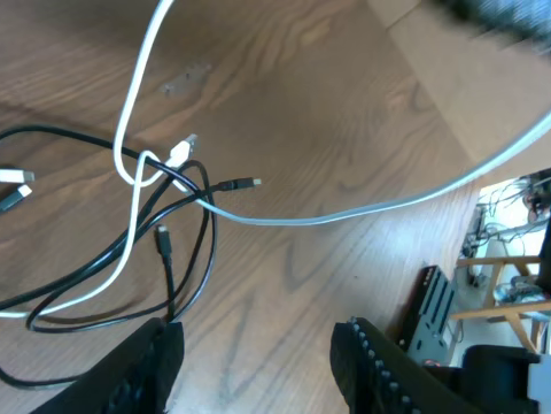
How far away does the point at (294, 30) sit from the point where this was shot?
That's 577 millimeters.
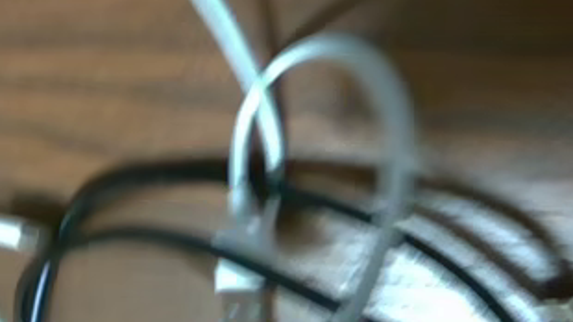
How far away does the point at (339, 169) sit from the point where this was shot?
That's 132 millimeters.
